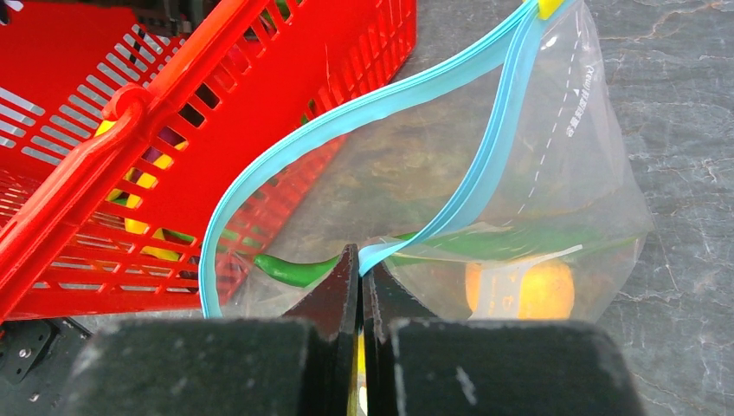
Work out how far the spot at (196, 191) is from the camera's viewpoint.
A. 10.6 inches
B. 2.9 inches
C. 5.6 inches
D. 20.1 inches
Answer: A
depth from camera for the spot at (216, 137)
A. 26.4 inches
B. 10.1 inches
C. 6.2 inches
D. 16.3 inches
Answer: B
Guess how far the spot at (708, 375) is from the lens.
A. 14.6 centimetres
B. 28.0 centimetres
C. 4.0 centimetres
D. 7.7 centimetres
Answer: B
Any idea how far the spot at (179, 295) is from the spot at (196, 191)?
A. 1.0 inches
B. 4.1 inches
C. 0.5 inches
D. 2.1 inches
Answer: B
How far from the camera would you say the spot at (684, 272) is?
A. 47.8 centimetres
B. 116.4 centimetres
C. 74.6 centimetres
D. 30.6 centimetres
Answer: D
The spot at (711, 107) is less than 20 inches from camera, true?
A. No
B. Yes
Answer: B
